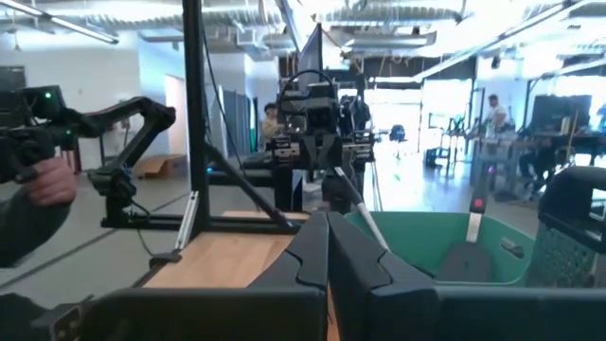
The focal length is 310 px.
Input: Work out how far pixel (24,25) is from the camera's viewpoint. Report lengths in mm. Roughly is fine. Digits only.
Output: 4416
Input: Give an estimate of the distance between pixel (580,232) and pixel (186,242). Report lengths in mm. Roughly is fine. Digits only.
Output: 686
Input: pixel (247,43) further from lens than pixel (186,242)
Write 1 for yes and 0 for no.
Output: 1
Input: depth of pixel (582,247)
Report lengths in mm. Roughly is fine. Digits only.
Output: 312
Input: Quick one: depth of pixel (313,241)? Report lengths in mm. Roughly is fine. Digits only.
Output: 79
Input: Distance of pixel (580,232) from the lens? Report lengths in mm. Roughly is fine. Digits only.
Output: 316
